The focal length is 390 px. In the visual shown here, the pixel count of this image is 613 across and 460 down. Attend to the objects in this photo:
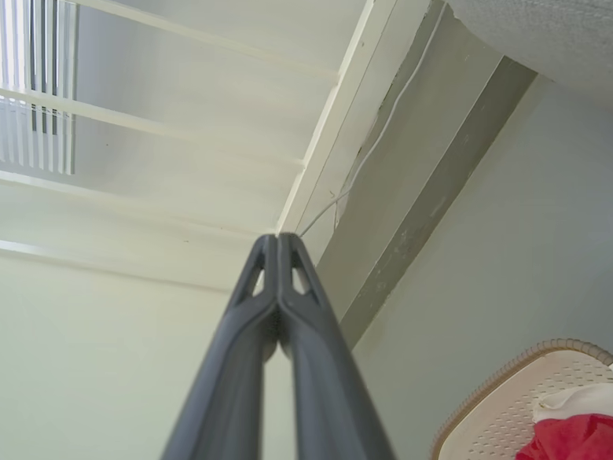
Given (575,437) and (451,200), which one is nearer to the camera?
(575,437)

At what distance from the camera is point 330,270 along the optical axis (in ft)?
3.40

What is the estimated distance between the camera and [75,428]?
0.84 m

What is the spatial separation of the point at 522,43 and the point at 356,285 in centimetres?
65.1

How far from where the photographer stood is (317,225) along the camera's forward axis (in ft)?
3.63

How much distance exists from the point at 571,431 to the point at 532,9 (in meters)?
0.40

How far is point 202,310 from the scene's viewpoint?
100.4 centimetres

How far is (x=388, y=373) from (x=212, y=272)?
0.49 meters

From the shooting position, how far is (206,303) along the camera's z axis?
101.1 centimetres

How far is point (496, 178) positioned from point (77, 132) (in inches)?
36.90

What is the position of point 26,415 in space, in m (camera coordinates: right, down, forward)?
(-0.632, 0.423, 0.810)

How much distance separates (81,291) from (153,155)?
0.39 meters

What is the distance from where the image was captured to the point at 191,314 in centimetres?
99.3

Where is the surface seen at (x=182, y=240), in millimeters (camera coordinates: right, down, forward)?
(-331, 28, 1008)

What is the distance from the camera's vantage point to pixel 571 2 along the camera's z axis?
0.725 ft

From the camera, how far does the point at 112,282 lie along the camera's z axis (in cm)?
92.9

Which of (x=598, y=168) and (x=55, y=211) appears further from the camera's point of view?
(x=55, y=211)

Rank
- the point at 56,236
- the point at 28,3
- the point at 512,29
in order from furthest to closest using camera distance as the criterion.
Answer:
1. the point at 56,236
2. the point at 28,3
3. the point at 512,29

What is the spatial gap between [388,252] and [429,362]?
216mm

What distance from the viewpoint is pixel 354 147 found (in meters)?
1.04

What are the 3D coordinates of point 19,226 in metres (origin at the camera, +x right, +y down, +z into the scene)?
(-0.695, -0.008, 0.858)

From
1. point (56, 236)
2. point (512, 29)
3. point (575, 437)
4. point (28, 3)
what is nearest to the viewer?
point (512, 29)

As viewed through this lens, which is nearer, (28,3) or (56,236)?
(28,3)
